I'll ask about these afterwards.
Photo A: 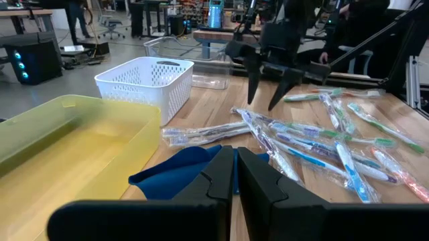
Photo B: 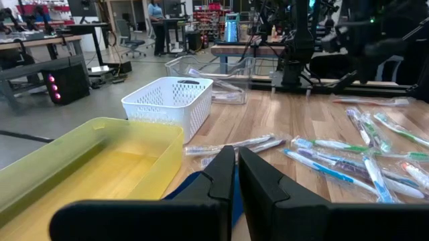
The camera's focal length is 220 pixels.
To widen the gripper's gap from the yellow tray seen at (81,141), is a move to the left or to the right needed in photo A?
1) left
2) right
2) right
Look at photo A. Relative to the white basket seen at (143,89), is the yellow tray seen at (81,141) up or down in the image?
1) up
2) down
2) down
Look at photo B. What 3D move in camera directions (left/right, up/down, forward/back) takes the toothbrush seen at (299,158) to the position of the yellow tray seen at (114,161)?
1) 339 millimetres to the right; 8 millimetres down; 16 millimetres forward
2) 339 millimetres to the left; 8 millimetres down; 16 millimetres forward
2) 339 millimetres to the left; 8 millimetres down; 16 millimetres forward
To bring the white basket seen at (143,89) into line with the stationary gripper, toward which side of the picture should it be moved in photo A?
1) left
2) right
2) right
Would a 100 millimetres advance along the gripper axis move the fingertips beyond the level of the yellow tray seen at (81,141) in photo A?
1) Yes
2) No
2) No
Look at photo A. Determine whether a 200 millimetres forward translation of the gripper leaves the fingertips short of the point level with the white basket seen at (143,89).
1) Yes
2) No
1) Yes
